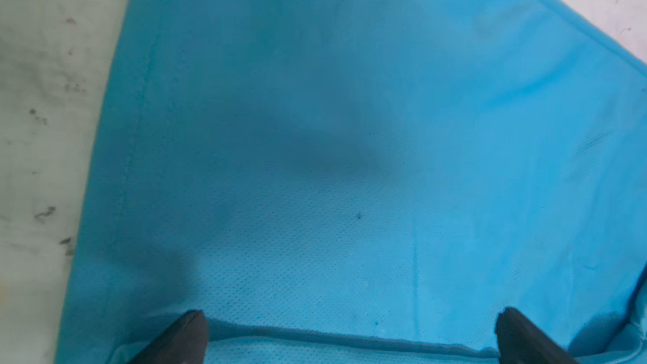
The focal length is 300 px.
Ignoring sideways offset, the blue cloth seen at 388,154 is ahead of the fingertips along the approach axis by five centimetres.
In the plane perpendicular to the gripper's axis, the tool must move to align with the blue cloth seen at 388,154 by two centimetres right and three centimetres up.
